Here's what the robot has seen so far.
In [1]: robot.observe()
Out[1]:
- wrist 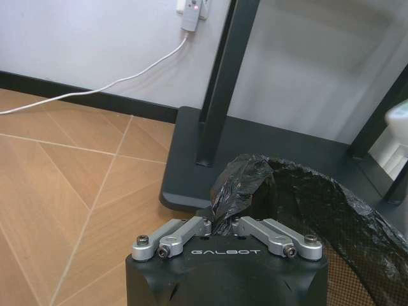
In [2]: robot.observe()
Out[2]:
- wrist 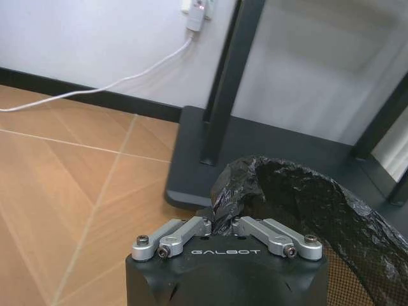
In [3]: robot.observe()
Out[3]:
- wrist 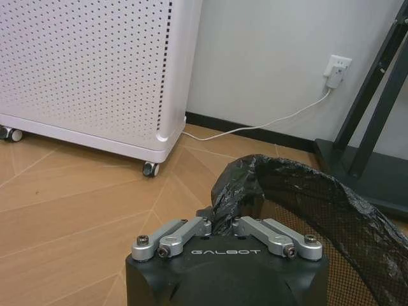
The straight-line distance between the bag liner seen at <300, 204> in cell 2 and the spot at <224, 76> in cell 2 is 33.2 centimetres.
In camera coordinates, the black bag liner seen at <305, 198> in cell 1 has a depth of 27.3 centimetres.
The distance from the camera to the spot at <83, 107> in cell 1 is 83.8 centimetres.
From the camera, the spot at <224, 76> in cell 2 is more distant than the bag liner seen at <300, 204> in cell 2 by 24.1 centimetres.
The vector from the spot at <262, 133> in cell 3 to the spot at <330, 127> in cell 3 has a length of 31.0 centimetres.
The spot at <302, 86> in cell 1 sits 83.7 centimetres from the camera.
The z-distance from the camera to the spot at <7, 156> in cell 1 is 59.1 centimetres.
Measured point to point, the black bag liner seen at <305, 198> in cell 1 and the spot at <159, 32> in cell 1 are 65.7 centimetres apart.
